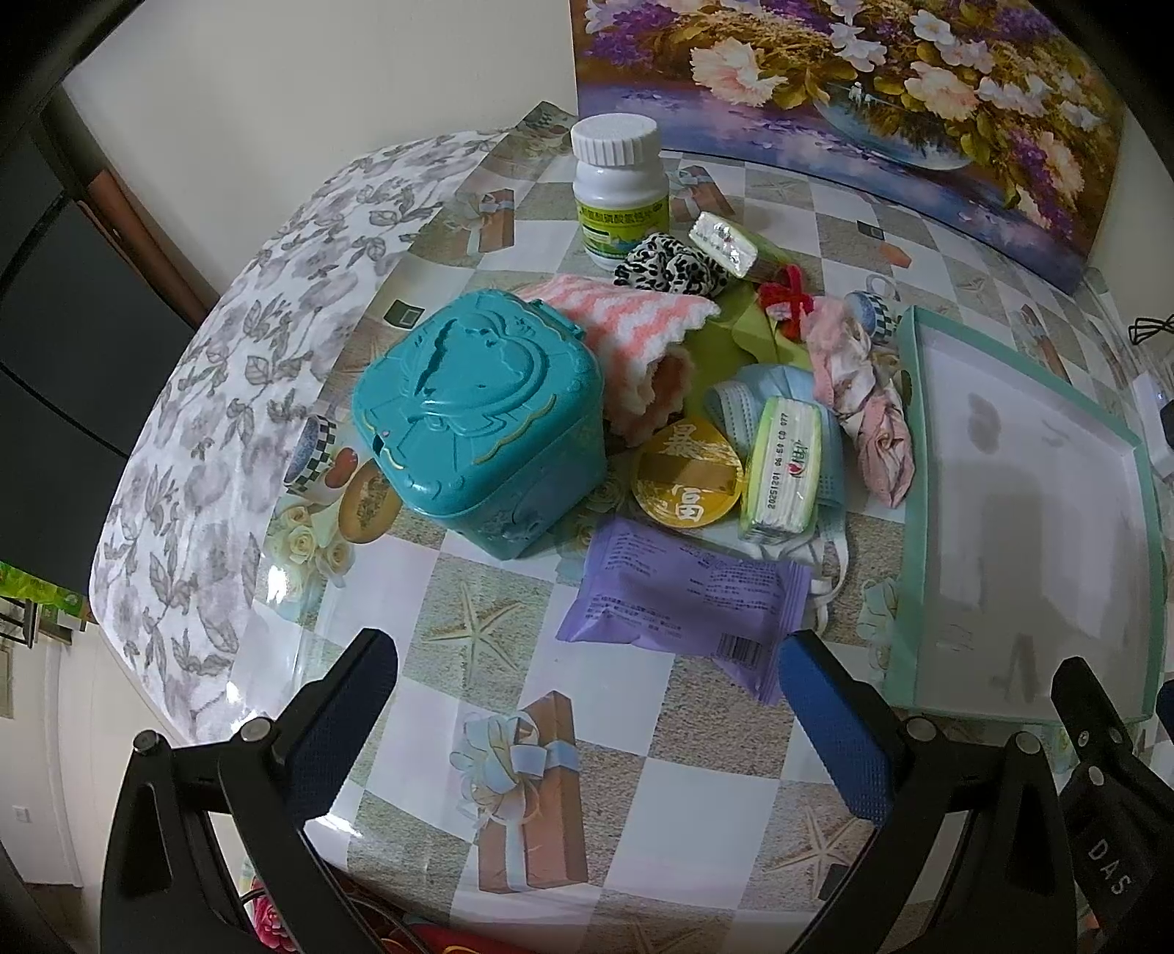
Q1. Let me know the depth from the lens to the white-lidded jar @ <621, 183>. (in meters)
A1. That's 0.208 m.

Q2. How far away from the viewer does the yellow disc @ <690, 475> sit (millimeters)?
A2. 207 mm or so.

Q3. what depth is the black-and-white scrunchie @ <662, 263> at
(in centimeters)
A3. The camera is 22.9 cm from the black-and-white scrunchie @ <662, 263>.

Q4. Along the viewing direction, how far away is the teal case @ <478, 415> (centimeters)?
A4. I'd estimate 15.1 cm.

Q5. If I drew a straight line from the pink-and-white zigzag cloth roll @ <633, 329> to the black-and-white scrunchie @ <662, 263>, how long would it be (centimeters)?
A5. Looks like 8.3 cm.

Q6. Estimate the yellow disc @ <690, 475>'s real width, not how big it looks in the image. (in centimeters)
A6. That'd be about 5.3 cm.

